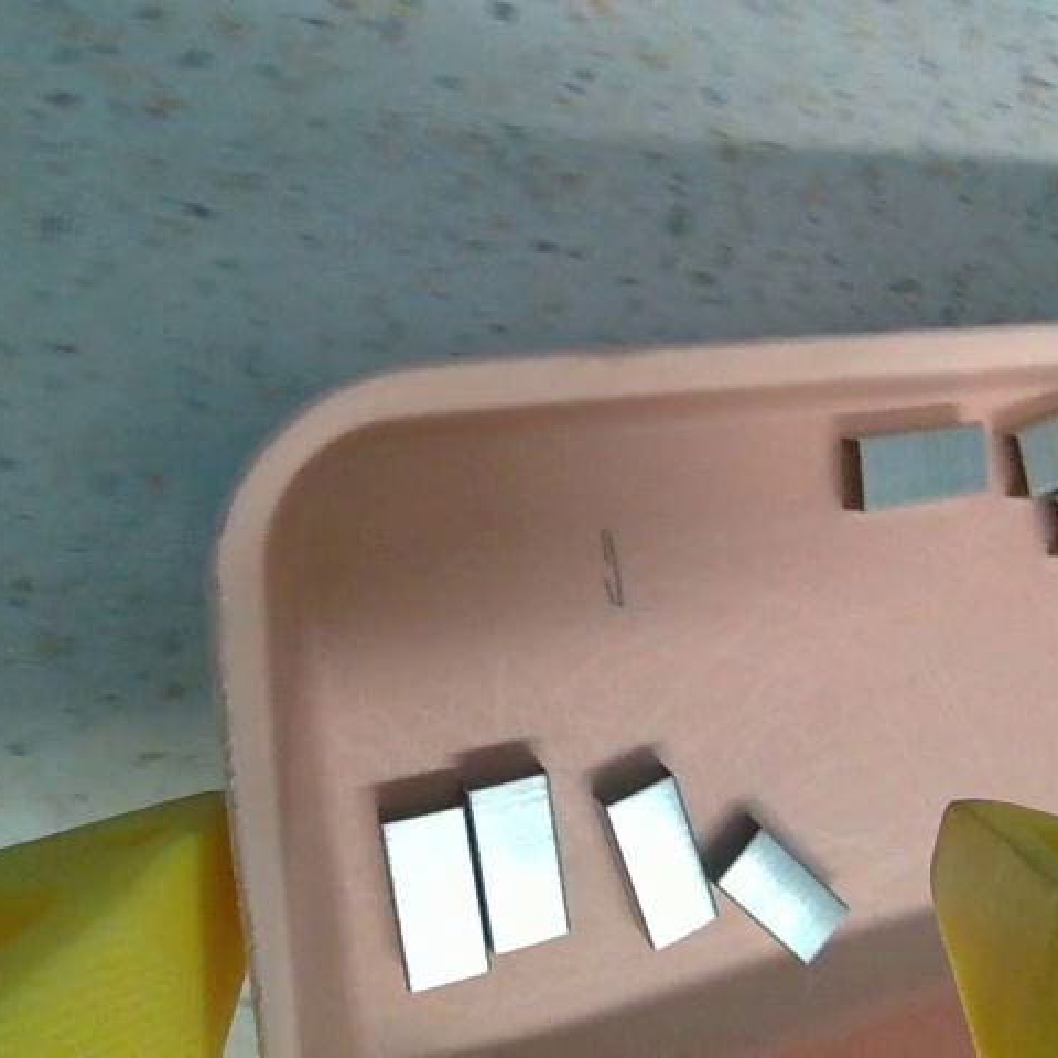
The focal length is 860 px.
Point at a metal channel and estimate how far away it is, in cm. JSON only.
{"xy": [510, 814], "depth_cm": 12.6}
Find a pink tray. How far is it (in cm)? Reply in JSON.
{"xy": [838, 671], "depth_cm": 14.8}
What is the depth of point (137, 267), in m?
0.110
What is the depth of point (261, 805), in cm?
7.3
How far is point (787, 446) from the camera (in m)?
0.142
